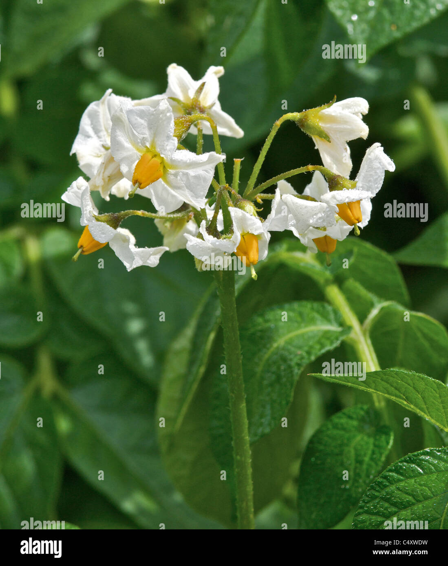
From this photo, how wide is the green leaf seen at (198, 402)? -> 4 centimeters
Estimate the distance from the camera to the white flower seen at (159, 158). -> 20 centimeters
Give the 3D distance separating the white flower seen at (159, 158) and the white petal seen at (95, 132). -> 3 centimeters
how long the white flower seen at (159, 158) in real life -> 3 centimeters
What distance is the white petal seen at (95, 132) from the camera at? -> 22 centimeters
